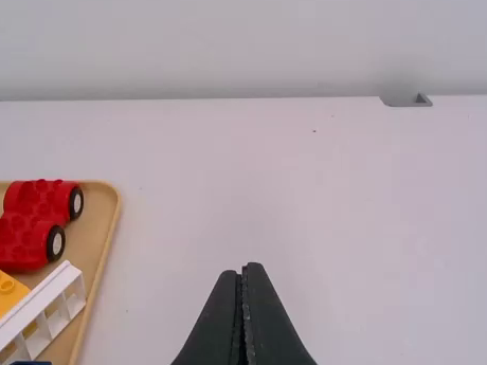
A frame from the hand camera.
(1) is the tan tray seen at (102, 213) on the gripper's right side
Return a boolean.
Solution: False
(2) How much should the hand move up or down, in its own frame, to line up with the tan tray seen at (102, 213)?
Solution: Down by 148 mm
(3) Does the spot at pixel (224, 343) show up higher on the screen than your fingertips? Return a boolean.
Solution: False
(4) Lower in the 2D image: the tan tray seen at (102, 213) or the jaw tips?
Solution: The jaw tips
